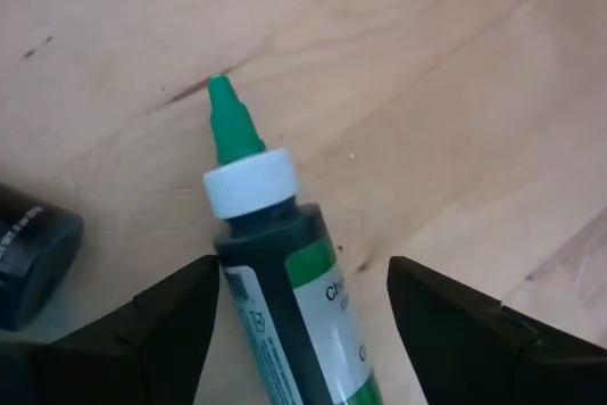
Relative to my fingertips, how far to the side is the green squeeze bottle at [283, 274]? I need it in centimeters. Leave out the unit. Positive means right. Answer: -0.6
